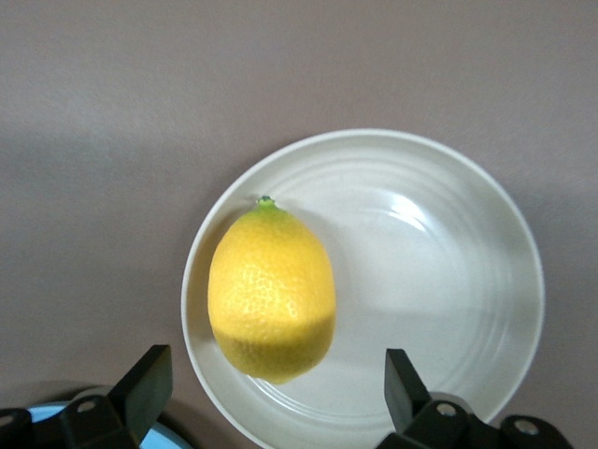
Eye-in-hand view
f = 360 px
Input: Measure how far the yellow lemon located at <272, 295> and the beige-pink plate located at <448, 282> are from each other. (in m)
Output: 0.113 metres.
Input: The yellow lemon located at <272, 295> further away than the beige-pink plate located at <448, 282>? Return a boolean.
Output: False
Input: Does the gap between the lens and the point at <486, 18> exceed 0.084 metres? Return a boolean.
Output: True
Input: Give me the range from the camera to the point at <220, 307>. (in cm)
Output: 16.1 centimetres.
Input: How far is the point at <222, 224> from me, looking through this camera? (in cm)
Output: 19.4 centimetres.
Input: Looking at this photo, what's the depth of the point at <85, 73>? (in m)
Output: 0.202 metres.
